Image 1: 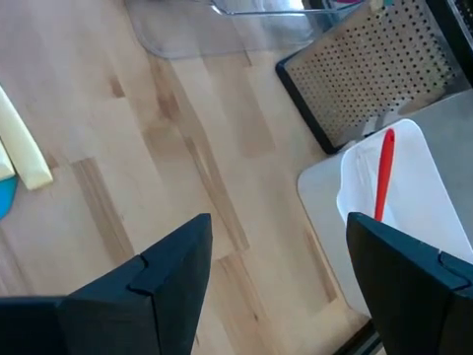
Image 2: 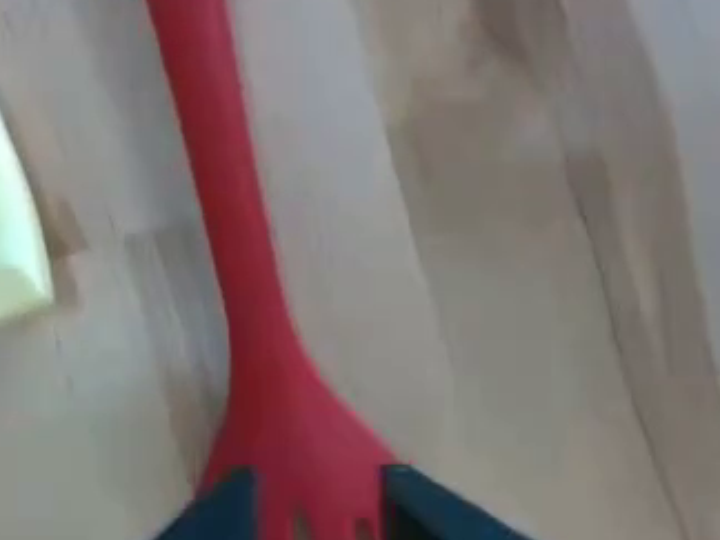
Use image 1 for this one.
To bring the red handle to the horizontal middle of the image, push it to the left.
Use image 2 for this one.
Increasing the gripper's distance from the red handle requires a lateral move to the right.
